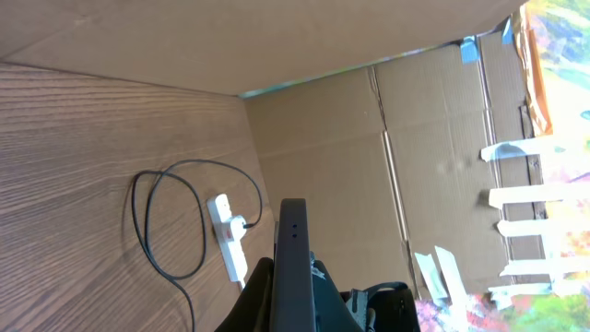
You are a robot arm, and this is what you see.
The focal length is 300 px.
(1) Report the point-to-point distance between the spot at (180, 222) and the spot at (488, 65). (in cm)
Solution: 94.2 centimeters
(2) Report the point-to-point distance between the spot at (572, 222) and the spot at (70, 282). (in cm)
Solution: 122.2 centimeters
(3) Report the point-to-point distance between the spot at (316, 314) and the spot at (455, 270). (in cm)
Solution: 110.7 centimeters
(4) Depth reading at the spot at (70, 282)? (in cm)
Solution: 35.3 centimeters
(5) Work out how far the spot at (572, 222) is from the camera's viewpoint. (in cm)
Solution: 88.8 centimeters
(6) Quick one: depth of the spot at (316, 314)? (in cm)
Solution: 6.2 centimeters
